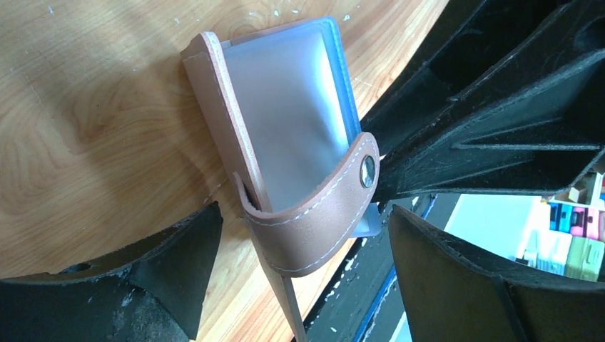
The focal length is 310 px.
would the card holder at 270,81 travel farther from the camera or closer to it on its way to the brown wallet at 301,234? closer
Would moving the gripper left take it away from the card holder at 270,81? no
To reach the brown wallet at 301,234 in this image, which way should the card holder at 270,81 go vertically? down
